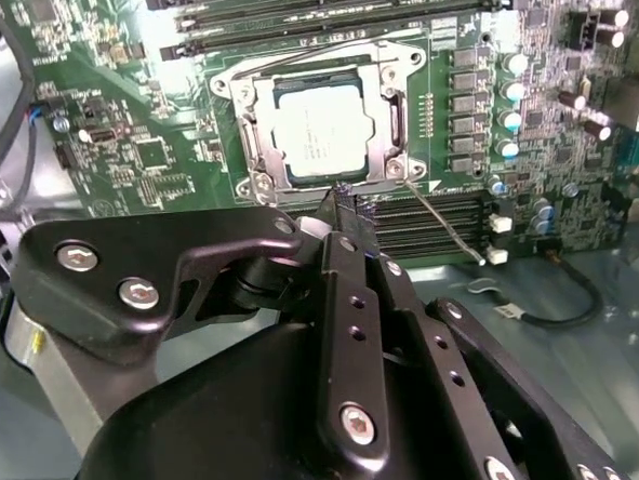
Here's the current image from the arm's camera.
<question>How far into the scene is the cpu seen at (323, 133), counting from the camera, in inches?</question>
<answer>8.3 inches</answer>
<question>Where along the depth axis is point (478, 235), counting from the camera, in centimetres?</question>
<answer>24.3 centimetres</answer>
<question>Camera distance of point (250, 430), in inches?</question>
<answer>2.4 inches</answer>
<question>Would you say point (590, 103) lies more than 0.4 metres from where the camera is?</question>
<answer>no</answer>
